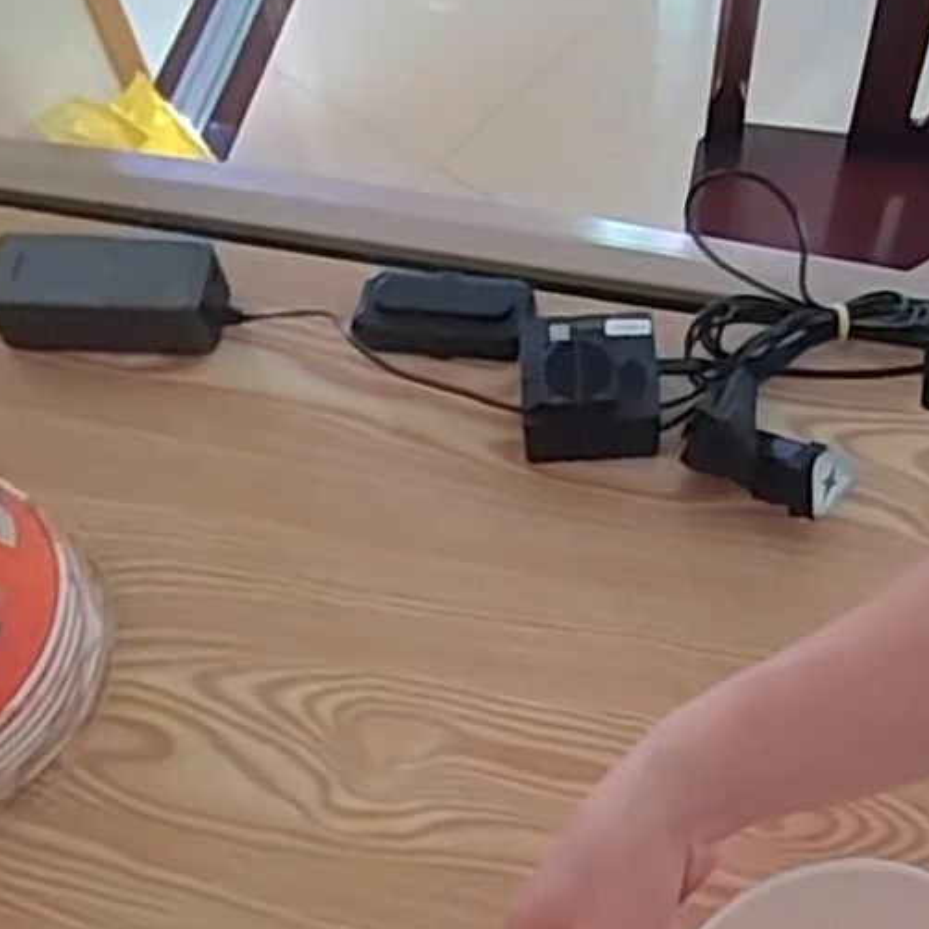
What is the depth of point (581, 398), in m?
0.688
